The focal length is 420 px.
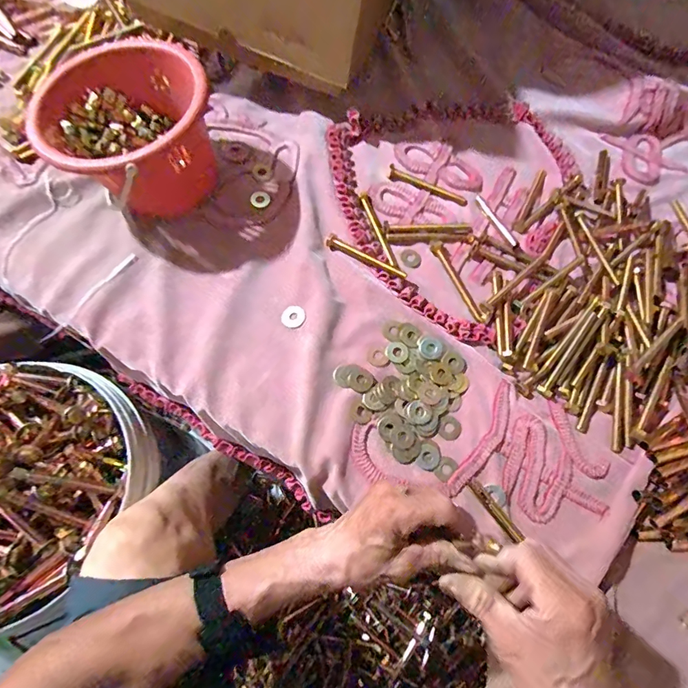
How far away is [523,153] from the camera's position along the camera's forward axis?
1.829 feet

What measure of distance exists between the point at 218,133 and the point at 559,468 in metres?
0.58

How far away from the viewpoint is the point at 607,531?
384 mm

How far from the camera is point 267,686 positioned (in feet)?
2.08

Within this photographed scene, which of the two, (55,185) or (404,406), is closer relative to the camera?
(404,406)

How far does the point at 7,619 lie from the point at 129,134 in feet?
1.80

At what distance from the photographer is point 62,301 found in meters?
0.50

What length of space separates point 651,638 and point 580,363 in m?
0.27

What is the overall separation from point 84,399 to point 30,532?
0.501 ft

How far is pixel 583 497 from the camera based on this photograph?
0.40 metres

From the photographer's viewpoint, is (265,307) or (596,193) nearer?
(265,307)

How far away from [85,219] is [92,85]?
0.473ft

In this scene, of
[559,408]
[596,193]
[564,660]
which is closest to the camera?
[564,660]

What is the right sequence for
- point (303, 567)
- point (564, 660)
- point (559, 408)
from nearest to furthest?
point (564, 660)
point (303, 567)
point (559, 408)

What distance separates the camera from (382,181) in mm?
545

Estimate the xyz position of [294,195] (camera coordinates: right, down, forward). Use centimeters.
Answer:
(-6.0, -18.7, 53.8)

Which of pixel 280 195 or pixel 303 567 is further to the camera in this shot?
pixel 280 195

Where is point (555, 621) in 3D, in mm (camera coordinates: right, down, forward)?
(136, 178, 256)

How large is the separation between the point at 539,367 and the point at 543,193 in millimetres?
244

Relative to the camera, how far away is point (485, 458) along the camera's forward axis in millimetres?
421

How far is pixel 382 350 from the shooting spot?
0.46 meters

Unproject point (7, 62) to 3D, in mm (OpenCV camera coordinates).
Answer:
(-447, -378, 614)

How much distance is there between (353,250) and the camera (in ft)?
1.66
